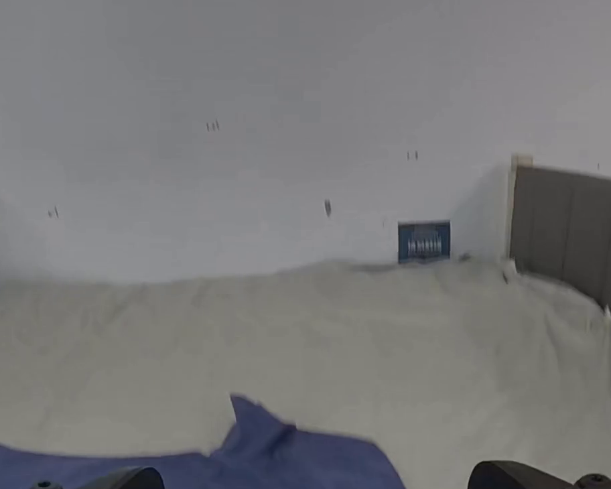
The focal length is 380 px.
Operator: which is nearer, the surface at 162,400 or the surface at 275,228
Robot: the surface at 162,400
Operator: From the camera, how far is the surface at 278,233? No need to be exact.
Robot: about 122 cm
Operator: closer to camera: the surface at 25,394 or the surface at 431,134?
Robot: the surface at 25,394
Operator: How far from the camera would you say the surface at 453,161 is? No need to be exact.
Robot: about 116 cm
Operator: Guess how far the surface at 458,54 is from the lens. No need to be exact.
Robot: about 108 cm
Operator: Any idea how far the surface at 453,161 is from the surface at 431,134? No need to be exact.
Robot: about 11 cm
